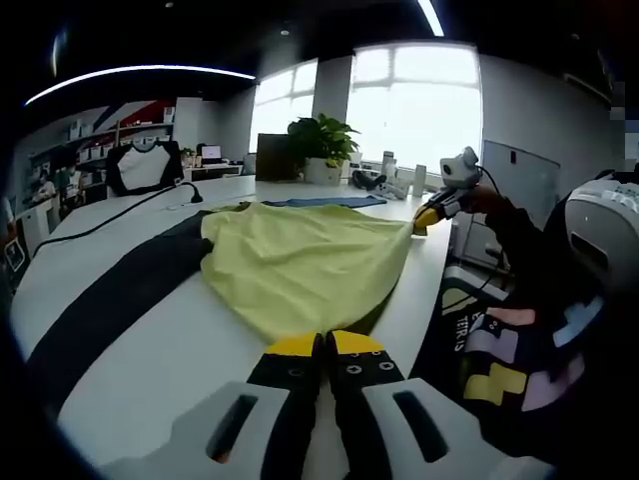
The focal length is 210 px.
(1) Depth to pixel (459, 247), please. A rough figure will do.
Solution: The camera is 2.0m from pixel (459, 247).
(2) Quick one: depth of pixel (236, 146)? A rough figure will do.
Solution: It's 4.3m away.
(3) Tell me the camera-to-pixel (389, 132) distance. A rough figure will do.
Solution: Roughly 2.3m from the viewpoint.
